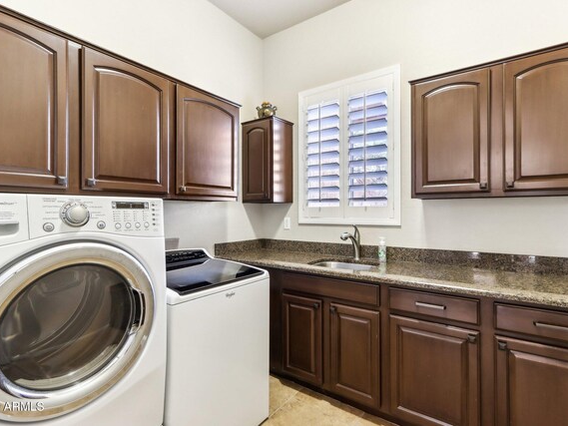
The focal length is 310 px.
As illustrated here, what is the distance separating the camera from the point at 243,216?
3.01 m

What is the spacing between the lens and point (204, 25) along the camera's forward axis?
266 centimetres

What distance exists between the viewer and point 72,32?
189 cm

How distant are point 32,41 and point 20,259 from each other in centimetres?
97

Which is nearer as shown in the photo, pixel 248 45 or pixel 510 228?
pixel 510 228

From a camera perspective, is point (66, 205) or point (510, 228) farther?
point (510, 228)

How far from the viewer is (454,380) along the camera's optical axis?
1.62 metres

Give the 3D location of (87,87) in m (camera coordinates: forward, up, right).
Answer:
(1.54, 0.61, -0.96)

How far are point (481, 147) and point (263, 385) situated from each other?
1.93 m

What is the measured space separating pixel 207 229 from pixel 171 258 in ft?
1.93

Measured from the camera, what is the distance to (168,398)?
4.69 ft

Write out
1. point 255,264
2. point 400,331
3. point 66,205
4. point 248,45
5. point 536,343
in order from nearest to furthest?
point 66,205 < point 536,343 < point 400,331 < point 255,264 < point 248,45

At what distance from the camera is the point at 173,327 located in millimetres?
1437

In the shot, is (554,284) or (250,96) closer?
(554,284)

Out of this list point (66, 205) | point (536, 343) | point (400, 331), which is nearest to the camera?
point (66, 205)

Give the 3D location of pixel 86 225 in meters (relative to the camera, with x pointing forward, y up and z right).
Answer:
(1.17, -0.05, -0.73)

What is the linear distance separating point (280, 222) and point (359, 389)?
1622mm

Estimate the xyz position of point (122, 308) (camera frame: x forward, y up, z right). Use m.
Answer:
(1.33, -0.41, -0.68)

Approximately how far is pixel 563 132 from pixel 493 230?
71 centimetres

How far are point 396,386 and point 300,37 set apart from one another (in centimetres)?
299

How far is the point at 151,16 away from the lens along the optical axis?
228 cm

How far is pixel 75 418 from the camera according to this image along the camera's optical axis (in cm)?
115

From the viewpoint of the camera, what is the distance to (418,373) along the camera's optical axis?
172 cm
